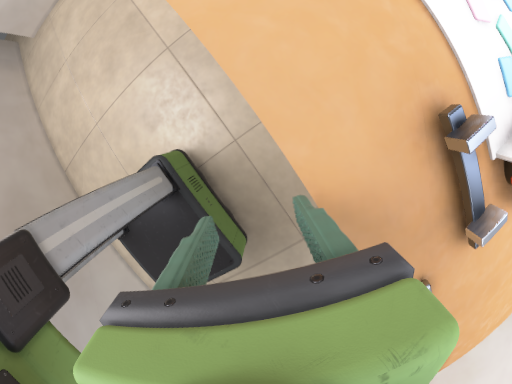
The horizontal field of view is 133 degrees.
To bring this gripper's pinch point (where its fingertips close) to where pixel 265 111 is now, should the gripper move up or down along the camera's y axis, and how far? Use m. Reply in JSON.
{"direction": "up", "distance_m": 0.096}

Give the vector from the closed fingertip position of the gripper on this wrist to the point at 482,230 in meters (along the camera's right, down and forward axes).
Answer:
(0.258, 0.021, -0.031)

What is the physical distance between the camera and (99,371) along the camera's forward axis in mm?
35

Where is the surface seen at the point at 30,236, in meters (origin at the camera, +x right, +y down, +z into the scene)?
(-0.377, 0.074, 0.226)

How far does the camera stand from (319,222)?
0.122m

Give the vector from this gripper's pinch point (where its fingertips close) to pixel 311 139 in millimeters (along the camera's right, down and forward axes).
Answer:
(52, -71, 11)

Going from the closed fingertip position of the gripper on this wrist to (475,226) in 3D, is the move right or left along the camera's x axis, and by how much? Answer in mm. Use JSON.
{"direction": "right", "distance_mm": 258}

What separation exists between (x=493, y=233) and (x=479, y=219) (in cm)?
2.8

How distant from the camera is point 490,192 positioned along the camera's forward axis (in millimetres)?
186

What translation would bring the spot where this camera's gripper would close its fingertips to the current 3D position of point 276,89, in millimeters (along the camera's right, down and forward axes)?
(20, -116, 0)

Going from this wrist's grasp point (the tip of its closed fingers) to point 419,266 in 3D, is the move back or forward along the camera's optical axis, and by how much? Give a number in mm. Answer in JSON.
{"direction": "forward", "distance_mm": 41}

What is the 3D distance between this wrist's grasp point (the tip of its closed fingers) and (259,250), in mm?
1005

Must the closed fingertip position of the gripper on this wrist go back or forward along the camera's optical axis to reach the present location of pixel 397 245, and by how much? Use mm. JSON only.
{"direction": "forward", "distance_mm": 35}

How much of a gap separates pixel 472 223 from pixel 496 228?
3.5cm

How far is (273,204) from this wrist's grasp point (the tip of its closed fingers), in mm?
886

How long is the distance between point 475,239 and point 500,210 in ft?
0.172

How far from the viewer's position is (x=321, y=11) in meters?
0.156

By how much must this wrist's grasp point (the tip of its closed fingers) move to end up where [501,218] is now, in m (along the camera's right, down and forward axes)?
(0.282, 0.007, -0.047)

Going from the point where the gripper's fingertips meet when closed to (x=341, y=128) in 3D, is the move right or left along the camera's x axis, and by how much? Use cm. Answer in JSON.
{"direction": "right", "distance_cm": 8.1}

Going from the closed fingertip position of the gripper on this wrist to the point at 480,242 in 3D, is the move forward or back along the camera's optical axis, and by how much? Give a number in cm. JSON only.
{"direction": "back", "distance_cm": 3.4}
